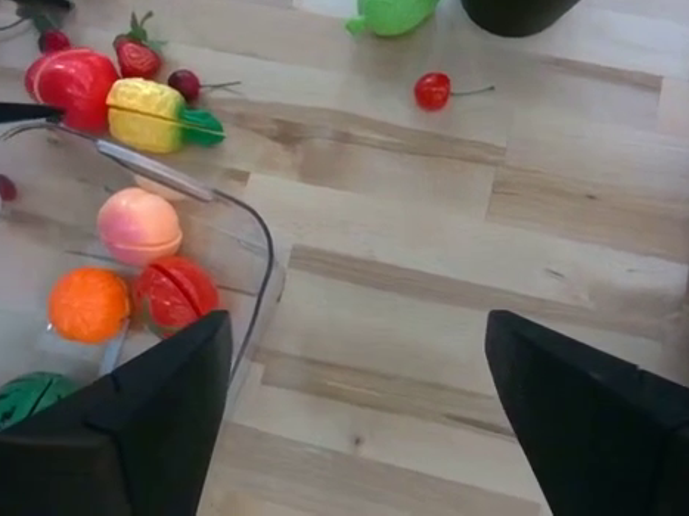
how far left-right is the red cherry seen at (431, 90) relative to the hand -> 6.2 cm right.
Give the along-axis distance from the fingertip plane to the red cherry seen at (431, 90). -> 25.5 cm.
What's the vertical misalignment between the gripper heading and the red cherry seen at (431, 90), seen in the wrist cam? -> 4.2 cm up.
